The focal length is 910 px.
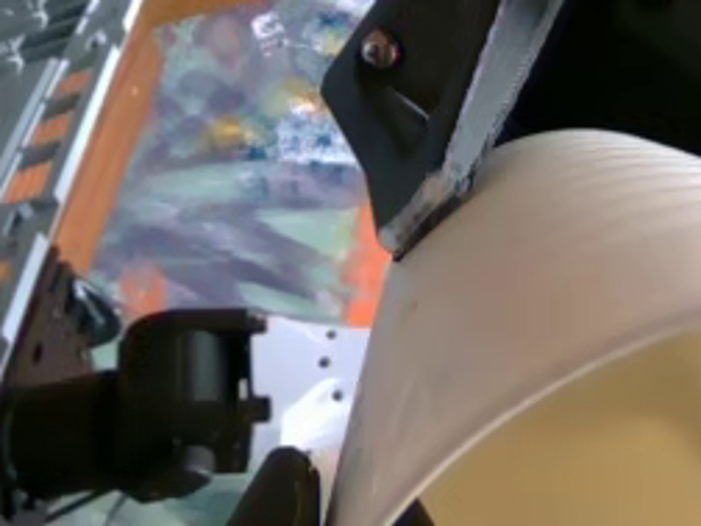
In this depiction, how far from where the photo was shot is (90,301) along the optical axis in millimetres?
628

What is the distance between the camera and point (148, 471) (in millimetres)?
438

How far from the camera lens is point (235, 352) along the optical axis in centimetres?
46.0

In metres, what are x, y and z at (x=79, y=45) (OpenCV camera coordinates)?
(-0.180, -0.144, 0.584)

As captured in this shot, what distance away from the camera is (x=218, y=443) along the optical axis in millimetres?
439

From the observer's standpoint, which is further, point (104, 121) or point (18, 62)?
point (104, 121)

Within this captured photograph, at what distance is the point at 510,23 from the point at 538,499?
0.219 ft

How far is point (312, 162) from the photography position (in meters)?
1.041

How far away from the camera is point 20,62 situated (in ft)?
1.825

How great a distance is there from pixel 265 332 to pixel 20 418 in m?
0.136

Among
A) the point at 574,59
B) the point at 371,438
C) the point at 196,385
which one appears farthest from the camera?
the point at 196,385

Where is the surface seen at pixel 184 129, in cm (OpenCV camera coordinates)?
(-18.9, -15.3, 101.8)

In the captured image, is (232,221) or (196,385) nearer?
(196,385)

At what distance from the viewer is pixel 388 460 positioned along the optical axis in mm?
75

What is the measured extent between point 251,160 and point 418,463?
3.250ft

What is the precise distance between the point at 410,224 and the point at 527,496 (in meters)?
0.039

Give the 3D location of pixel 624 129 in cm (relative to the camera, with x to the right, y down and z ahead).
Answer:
(5.6, -2.8, 18.5)

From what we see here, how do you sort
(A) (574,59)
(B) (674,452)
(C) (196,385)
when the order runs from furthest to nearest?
1. (C) (196,385)
2. (A) (574,59)
3. (B) (674,452)

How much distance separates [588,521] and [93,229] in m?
0.688

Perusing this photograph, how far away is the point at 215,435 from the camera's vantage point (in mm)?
439

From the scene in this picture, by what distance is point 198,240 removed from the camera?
112.0 cm

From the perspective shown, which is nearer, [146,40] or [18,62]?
[18,62]

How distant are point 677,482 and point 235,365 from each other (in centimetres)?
35.3
